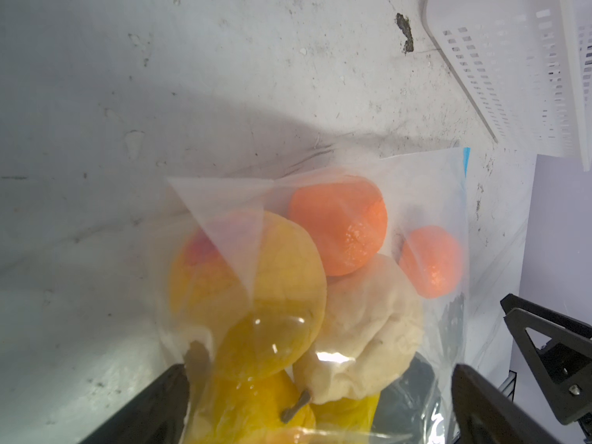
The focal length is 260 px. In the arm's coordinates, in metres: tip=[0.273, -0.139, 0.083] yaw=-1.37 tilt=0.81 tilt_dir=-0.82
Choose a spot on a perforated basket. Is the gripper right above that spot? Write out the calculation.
Perforated basket: at (526, 51)
Where the gripper would land: (236, 321)
Offset right in the image ~ 0.208 m
Offset up in the image ~ 0.173 m
Image right, in the arm's axes = (cos(yaw), sin(yaw)) = (cos(-1.37), sin(-1.37)) = (0.199, -0.980)
Image up, in the arm's axes = (-sin(yaw), cos(yaw)) = (0.980, 0.199)
Move = offset right * image right + offset up * image up = 0.208 * (0.199, -0.980) + 0.173 * (0.980, 0.199) = (0.211, -0.169) m
Target = tip + move = (0.273, -0.139) + (0.211, -0.169) = (0.484, -0.308) m
Length of the move = sqrt(0.211**2 + (-0.169)**2) = 0.270 m
Lined up (within 0.02 m)? 0.270 >= 0.02, so no
